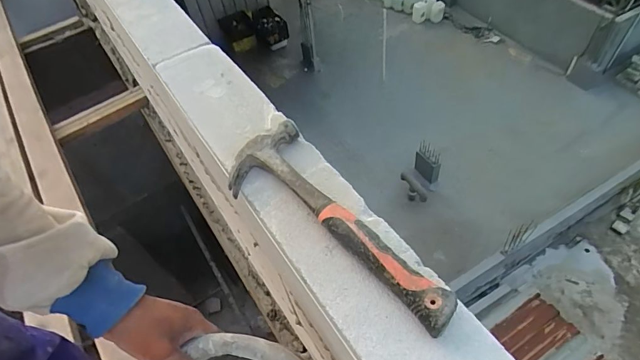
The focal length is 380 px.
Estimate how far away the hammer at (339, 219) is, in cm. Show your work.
Edges: (247, 141), (434, 338)
Real span parallel to the image plane: about 26.4 cm
Apparent span = sqrt((434 - 247)^2 + (338 - 141)^2) = 272 px
Distance from the camera = focal length * real span / apparent span = 380 * 26.4 / 272 = 36.9 cm
